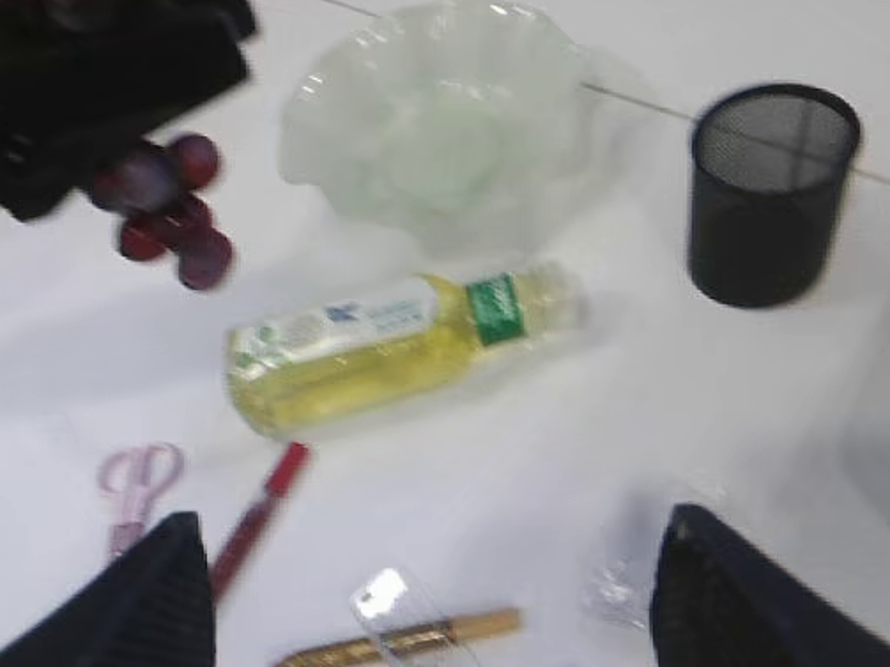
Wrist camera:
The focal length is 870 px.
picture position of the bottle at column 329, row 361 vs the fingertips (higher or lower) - Higher
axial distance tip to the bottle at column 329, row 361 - 36 centimetres
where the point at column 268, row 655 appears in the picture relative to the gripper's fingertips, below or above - Below
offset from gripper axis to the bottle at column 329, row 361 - Left by 5 centimetres, down by 14 centimetres
